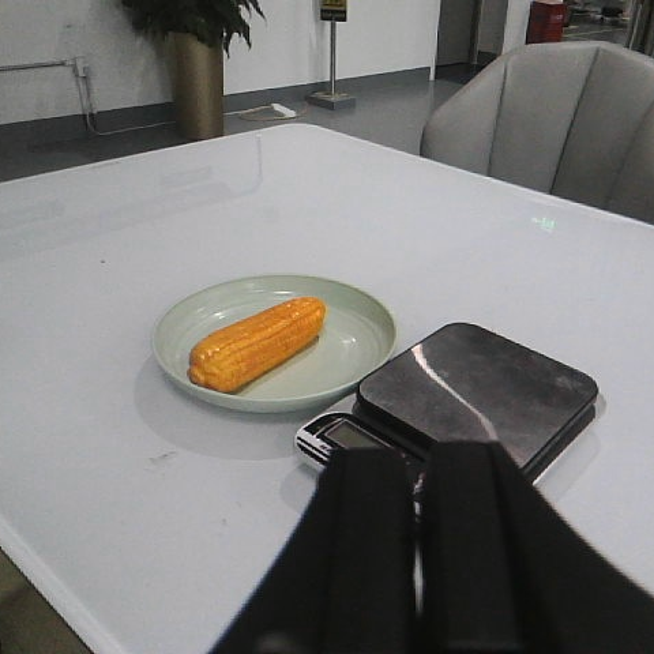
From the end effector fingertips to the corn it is 15.9 in.
